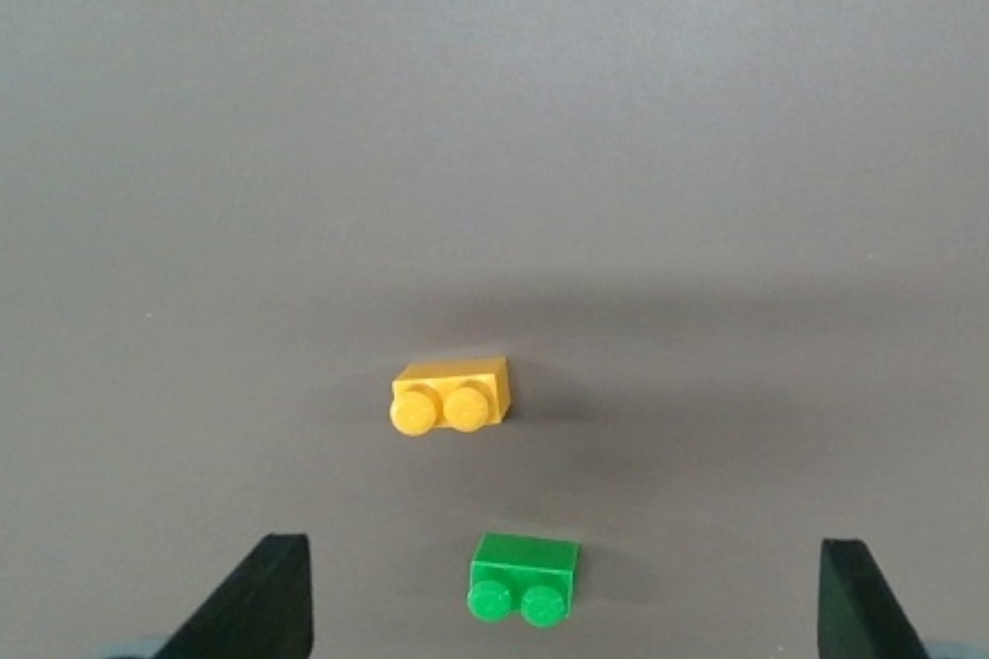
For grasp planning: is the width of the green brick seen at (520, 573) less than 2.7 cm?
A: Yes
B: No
B: No
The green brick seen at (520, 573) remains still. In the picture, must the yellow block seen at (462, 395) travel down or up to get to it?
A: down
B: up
A: down
